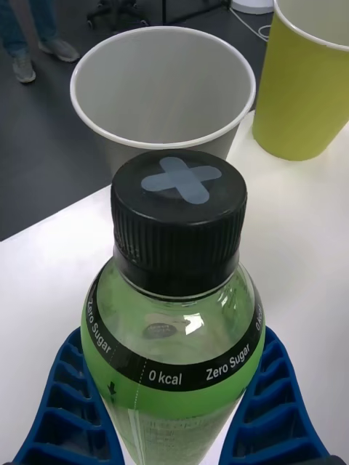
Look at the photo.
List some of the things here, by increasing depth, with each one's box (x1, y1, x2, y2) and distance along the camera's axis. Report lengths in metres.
1. gray paper cup: [71, 26, 256, 171]; 0.428 m
2. yellow-green paper cup: [253, 0, 349, 161]; 0.435 m

